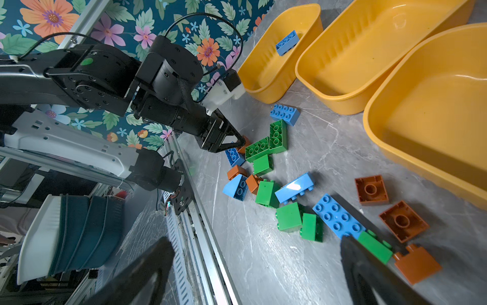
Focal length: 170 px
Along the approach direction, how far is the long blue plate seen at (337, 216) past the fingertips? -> 4.1 inches
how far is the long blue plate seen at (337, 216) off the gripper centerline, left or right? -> Right: 4.6 inches
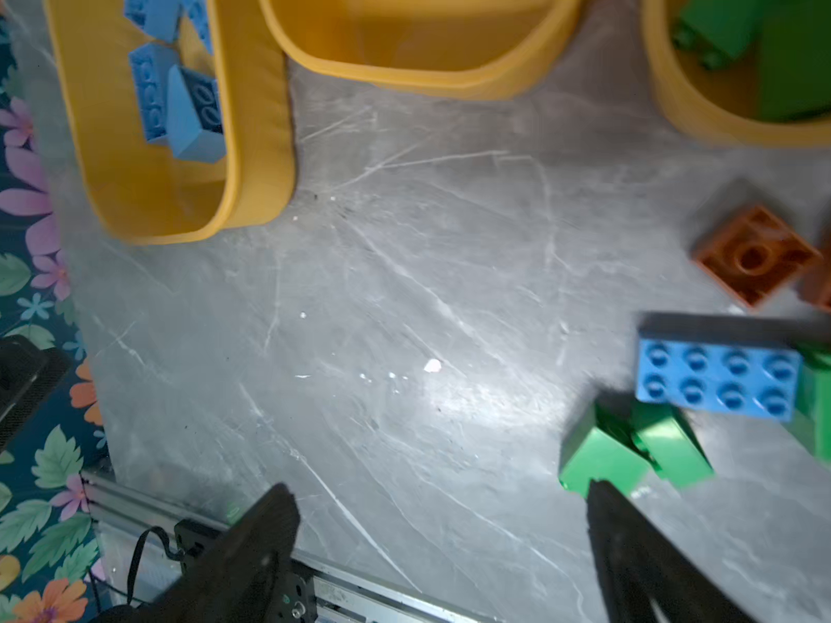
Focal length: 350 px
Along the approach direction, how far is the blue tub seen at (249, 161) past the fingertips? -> 6.6 inches
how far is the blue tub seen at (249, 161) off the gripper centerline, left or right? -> Left: 4.4 inches
